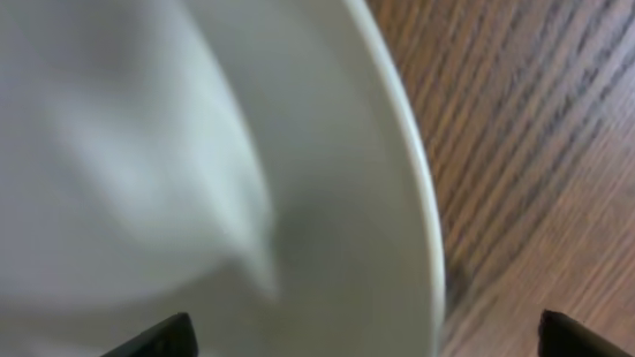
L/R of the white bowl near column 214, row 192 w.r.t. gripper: Left
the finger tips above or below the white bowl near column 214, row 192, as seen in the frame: Below
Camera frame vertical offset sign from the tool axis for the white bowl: Up
